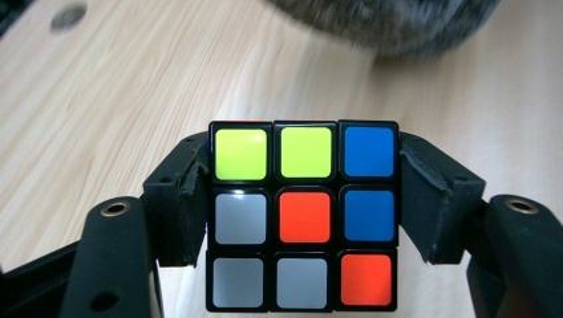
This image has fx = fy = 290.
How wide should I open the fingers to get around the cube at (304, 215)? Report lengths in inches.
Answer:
0.6 in
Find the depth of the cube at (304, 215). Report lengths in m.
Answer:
0.091 m
